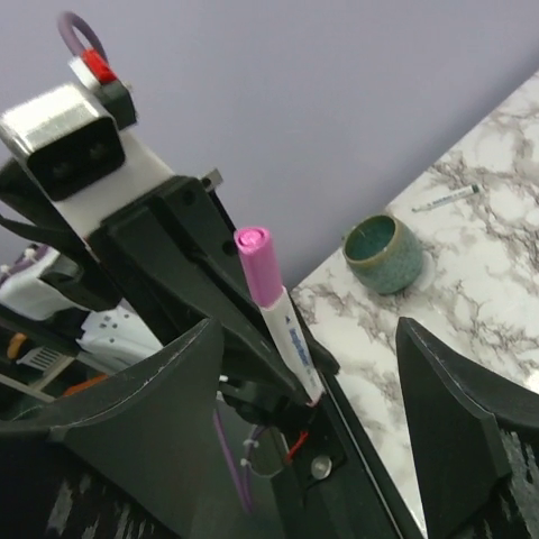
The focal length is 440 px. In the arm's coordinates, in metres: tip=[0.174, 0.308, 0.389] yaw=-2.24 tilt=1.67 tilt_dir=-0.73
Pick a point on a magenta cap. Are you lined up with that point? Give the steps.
Magenta cap: pixel (254, 241)
Where the gripper would land if lowered vertically: below the picture
Gap right in the picture ≈ -0.003 m
Gap up in the picture ≈ 0.020 m
Picture right, in the arm's axes = (cos(yaw), sin(yaw)) = (cos(-2.24), sin(-2.24)) = (-0.620, -0.784)
Picture up, in the arm's axes = (-sin(yaw), cos(yaw)) = (0.784, -0.620)
Move = gap right * picture right + gap up * picture up = -0.003 * (-0.620, -0.784) + 0.020 * (0.784, -0.620) = (0.018, -0.010) m
Target = tip + move = (0.174, 0.308) + (0.018, -0.010) = (0.192, 0.298) m
Length of the move = sqrt(0.018^2 + (-0.010)^2) = 0.021 m
Lined up (within 0.02 m)? 0.021 >= 0.02, so no
